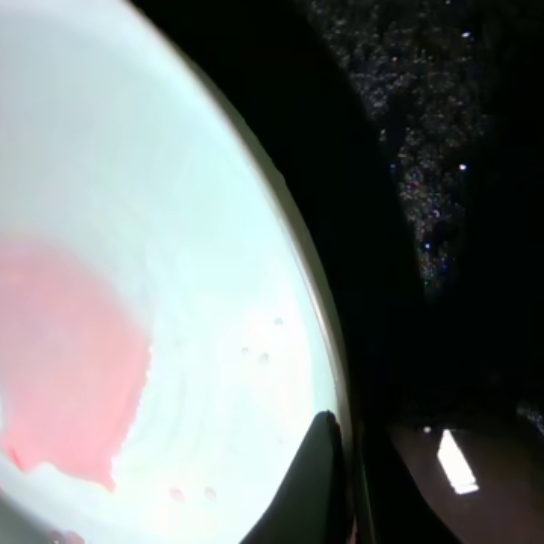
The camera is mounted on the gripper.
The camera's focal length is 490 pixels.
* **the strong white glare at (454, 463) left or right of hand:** right
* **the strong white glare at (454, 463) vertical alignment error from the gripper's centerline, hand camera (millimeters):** 5 down
